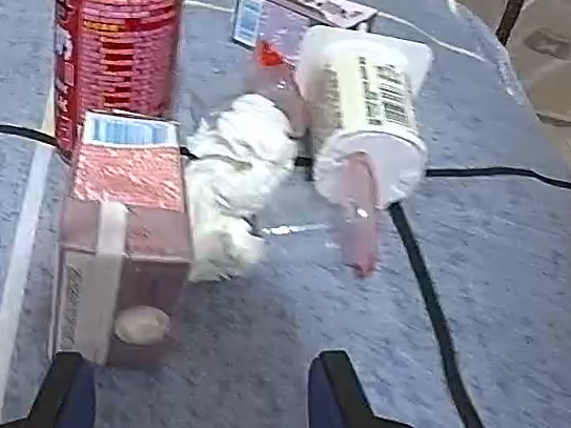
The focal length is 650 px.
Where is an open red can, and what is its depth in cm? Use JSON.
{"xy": [120, 53], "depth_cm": 23.6}
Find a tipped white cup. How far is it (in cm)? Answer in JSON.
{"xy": [367, 105], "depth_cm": 25.6}
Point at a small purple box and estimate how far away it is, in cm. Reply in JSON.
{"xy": [299, 5], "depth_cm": 35.1}
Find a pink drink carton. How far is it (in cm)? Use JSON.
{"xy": [127, 242], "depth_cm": 17.2}
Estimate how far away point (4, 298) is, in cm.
21.2
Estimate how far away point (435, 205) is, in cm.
28.5
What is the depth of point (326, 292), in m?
0.237
